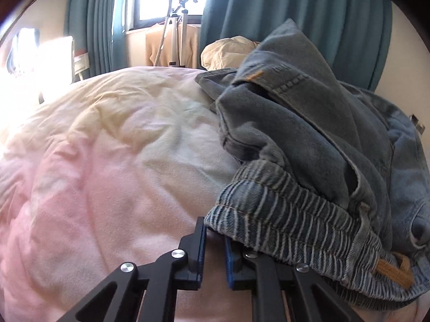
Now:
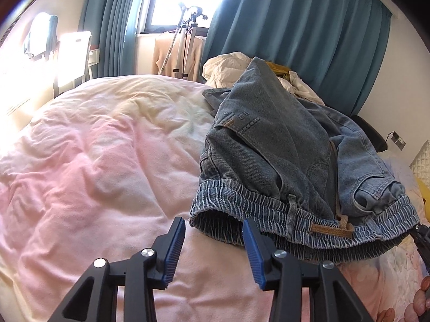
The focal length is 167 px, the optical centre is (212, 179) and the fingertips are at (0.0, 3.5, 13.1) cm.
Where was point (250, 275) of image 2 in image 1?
out of view
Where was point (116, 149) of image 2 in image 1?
[52, 203]
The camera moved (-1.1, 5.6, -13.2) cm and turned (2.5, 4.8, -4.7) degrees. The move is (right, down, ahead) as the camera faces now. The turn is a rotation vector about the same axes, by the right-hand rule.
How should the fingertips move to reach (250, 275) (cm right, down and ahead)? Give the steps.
Same point in image 1: out of view, so can't triangulate
Depth ≈ 15.1 cm
Right of the camera ≈ 4.0 cm
Down from the camera ≈ 10.2 cm
From the fingertips = (right, down, depth) - fingertips = (4.0, 10.2, 15.1) - (0.0, 3.5, 13.1) = (4.0, 6.7, 2.0) cm
Between the fingers? no
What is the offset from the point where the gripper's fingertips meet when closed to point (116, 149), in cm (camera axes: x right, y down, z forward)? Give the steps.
Same point in image 1: (52, 203)
Lens distortion: too large to triangulate
Depth ≈ 21.6 cm
Right of the camera ≈ -14.2 cm
Down from the camera ≈ -4.3 cm
From the fingertips = (right, down, depth) - fingertips = (-14.2, -4.3, 21.6) - (0.0, 3.5, 13.1) = (-14.2, -7.8, 8.5) cm
Between the fingers? no
